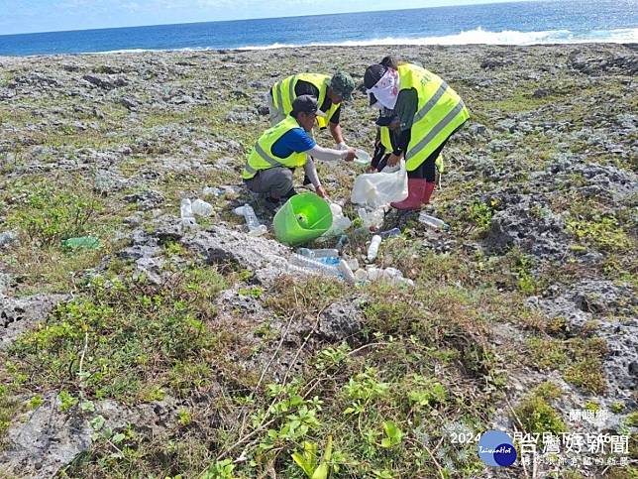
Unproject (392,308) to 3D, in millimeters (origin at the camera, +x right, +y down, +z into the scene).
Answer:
(474, 446, 2781)

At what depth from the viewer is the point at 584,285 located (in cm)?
320

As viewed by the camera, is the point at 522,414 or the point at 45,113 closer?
the point at 522,414

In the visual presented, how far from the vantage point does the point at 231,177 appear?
589 centimetres

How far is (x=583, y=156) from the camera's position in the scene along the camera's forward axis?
4934 millimetres

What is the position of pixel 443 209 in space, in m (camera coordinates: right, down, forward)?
(1.35, -0.32, 4.70)

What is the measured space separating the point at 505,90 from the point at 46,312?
10240 millimetres

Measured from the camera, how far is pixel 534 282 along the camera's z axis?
339 centimetres

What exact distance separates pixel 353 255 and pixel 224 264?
1235 millimetres

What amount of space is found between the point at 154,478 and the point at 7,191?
14.3 ft

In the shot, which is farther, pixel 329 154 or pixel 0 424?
pixel 329 154

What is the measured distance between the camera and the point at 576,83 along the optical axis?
9.55m

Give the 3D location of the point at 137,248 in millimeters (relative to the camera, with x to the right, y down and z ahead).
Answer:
(-1473, 72, 3506)

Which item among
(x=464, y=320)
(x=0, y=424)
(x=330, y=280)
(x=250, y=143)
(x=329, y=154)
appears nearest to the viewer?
(x=0, y=424)

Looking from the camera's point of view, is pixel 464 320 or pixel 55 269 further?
pixel 55 269

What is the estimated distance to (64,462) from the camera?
6.53 ft

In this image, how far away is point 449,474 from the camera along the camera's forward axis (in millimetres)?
2025

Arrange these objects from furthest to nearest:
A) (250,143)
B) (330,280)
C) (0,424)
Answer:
(250,143)
(330,280)
(0,424)

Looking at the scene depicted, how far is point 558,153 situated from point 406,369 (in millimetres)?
3981

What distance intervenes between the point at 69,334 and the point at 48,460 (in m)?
0.80

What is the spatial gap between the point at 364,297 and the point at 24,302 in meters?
2.31

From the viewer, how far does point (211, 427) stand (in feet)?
7.33

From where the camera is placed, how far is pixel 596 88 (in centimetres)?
879
